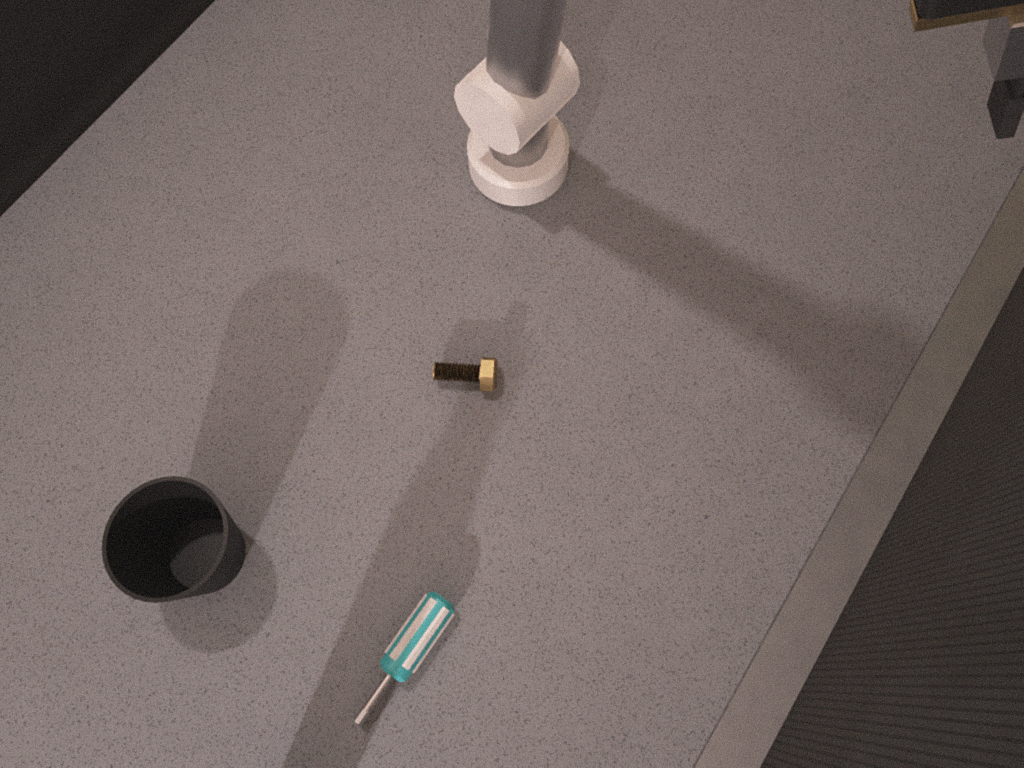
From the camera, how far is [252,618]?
615 mm

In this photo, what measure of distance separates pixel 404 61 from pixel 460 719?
1.906 feet

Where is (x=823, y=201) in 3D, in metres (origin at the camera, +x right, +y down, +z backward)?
(0.273, -0.160, -0.725)

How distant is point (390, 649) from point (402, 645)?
11 mm

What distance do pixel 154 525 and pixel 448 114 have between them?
0.43 meters

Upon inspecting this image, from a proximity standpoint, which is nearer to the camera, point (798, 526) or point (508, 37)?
point (508, 37)

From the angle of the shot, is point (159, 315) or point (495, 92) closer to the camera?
point (495, 92)

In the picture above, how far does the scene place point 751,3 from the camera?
0.80 m

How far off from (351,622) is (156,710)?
0.490 feet

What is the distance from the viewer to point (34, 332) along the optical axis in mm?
696

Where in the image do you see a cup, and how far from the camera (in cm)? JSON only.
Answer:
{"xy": [171, 542], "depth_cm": 62.9}

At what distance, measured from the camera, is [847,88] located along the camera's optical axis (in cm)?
76.5

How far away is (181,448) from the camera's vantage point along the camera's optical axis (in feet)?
2.16

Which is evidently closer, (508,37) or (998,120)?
(998,120)

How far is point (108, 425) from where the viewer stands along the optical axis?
0.67m

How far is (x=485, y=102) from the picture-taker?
619 millimetres

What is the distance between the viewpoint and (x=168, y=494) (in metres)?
0.59

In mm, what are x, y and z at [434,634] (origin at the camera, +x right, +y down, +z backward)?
(-55, 178, -590)
